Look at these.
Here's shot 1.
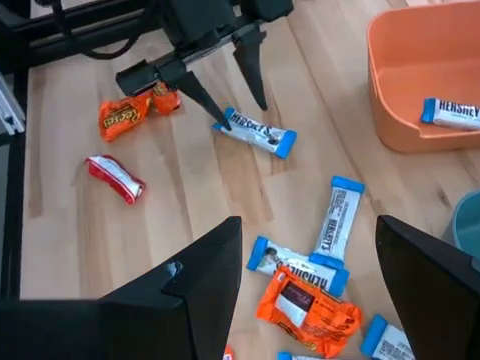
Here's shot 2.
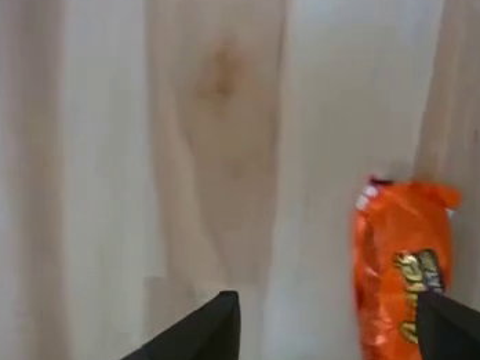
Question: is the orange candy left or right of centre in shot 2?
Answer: right

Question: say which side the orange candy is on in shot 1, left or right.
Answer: right

